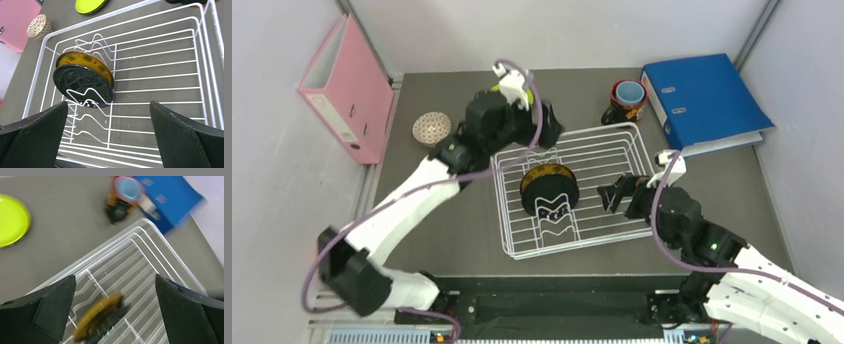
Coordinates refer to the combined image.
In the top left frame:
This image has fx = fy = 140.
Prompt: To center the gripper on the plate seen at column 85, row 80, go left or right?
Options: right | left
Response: left

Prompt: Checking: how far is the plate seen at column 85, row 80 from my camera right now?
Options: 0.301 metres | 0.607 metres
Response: 0.301 metres

